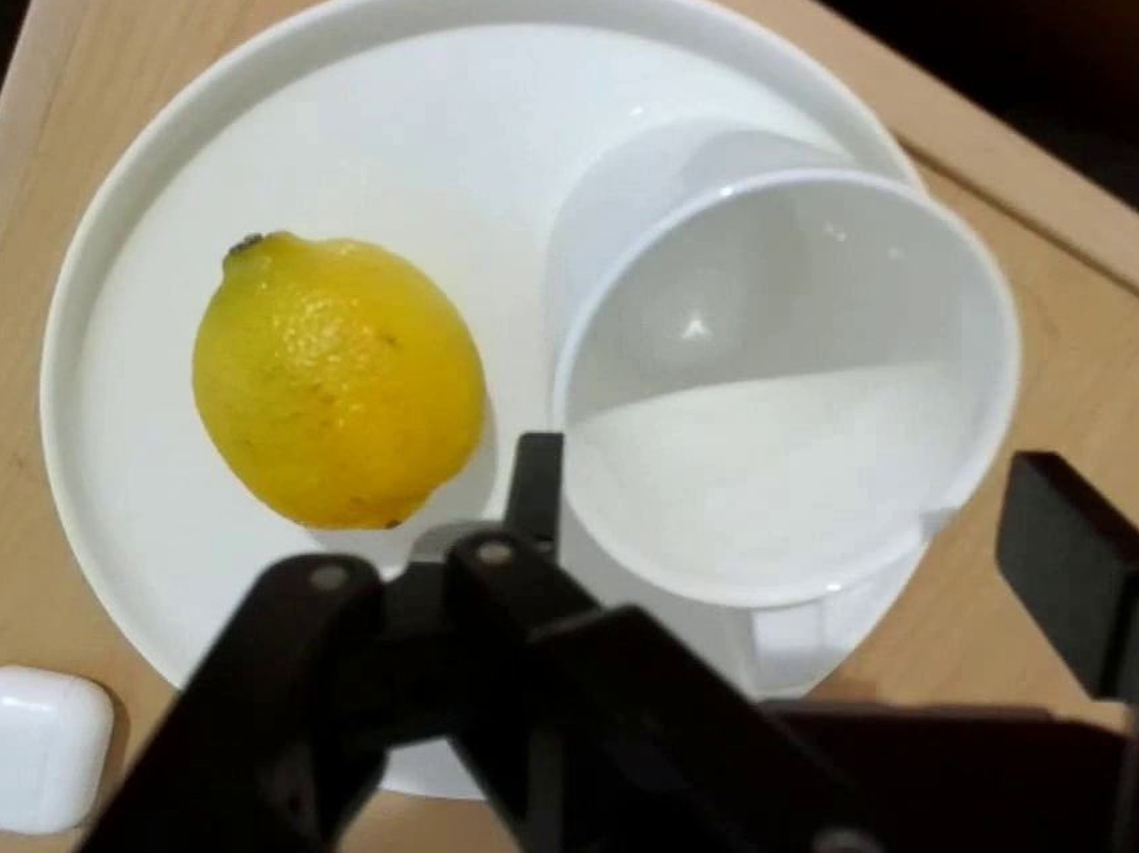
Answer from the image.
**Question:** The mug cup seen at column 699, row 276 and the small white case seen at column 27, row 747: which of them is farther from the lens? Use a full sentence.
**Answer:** Of the mug cup seen at column 699, row 276 and the small white case seen at column 27, row 747, the camera is farther from the small white case.

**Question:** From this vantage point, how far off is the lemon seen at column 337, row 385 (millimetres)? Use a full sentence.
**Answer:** From where the picture was taken, the lemon seen at column 337, row 385 is about 217 millimetres away.

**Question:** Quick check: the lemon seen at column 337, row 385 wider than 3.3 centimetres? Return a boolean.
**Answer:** true

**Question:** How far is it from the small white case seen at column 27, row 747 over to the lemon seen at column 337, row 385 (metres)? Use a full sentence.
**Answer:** The straight-line distance between the small white case seen at column 27, row 747 and the lemon seen at column 337, row 385 is 0.192 metres.

